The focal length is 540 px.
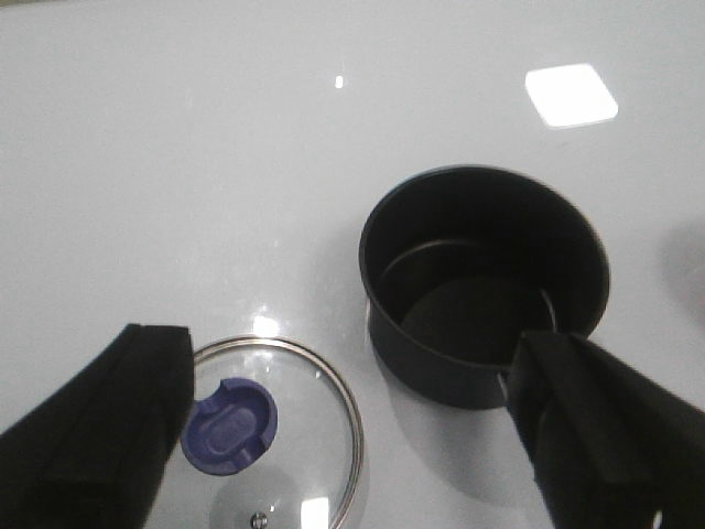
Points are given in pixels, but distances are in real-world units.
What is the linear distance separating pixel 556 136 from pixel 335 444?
388mm

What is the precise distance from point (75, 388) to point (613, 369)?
8.6cm

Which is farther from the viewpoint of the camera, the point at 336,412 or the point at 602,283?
the point at 336,412

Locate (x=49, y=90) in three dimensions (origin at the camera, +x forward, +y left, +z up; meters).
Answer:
(0.633, 0.354, 0.173)

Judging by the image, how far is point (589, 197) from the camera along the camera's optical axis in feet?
1.695

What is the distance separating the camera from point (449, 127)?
585mm

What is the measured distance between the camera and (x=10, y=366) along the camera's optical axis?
1.403 ft

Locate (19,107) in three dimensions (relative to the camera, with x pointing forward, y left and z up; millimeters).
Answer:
(616, 378, 150)

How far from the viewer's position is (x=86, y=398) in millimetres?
83

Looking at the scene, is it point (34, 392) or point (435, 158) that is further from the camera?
point (435, 158)

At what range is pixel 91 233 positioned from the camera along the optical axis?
0.505 m

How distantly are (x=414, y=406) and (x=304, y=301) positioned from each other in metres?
0.125

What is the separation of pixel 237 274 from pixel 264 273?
0.024 meters

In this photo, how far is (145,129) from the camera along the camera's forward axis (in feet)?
1.934

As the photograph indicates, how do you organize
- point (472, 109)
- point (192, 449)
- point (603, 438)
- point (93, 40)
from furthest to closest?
point (93, 40), point (472, 109), point (192, 449), point (603, 438)

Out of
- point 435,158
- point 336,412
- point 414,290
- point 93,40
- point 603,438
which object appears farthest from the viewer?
point 93,40

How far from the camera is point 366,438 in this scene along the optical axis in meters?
0.387

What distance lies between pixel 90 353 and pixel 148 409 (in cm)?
39.9

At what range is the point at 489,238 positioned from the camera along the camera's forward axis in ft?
1.507

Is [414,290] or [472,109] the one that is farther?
[472,109]

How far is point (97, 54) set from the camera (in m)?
0.673

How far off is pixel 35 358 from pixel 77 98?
1.072ft

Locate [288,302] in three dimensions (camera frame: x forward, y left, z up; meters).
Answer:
(0.455, 0.055, -0.053)
